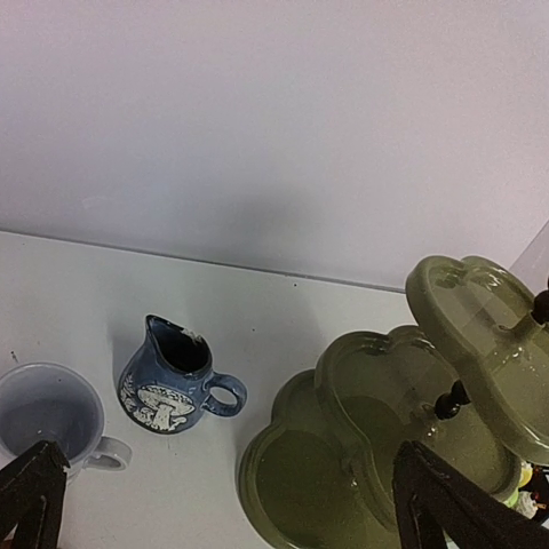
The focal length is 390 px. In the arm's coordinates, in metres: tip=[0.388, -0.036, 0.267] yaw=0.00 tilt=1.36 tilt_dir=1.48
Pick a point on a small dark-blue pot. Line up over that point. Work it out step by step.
Small dark-blue pot: at (168, 384)
Going straight down, the gripper lands: below the picture
Offset right in the picture ~ 0.015 m
Offset up in the picture ~ 0.155 m
Picture right, in the arm's axes = (cos(yaw), sin(yaw)) = (cos(0.00), sin(0.00)) = (1.000, 0.000)
Picture up, in the arm's axes = (-sin(yaw), cos(yaw)) = (0.000, 1.000)
Move = offset right * picture right + offset up * picture up = 0.015 * (1.000, 0.000) + 0.155 * (0.000, 1.000) = (0.015, 0.155) m
Goal = tip + move = (0.388, -0.036) + (0.015, 0.155) = (0.403, 0.119) m
Distance to move = sqrt(0.015**2 + 0.155**2) = 0.156 m
Lined up already (within 0.02 m)? 0.156 >= 0.02, so no
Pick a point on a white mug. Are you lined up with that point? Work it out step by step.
White mug: at (49, 413)
Going straight down, the gripper lands: below the picture
Offset right in the picture ~ -0.078 m
Offset up in the picture ~ 0.107 m
Picture right, in the arm's axes = (cos(yaw), sin(yaw)) = (cos(0.00), sin(0.00)) = (1.000, 0.000)
Picture up, in the arm's axes = (-sin(yaw), cos(yaw)) = (0.000, 1.000)
Move = offset right * picture right + offset up * picture up = -0.078 * (1.000, 0.000) + 0.107 * (0.000, 1.000) = (-0.078, 0.107) m
Goal = tip + move = (0.388, -0.036) + (-0.078, 0.107) = (0.310, 0.071) m
Distance to move = sqrt((-0.078)**2 + 0.107**2) = 0.132 m
Lined up (within 0.02 m)? 0.132 >= 0.02, so no
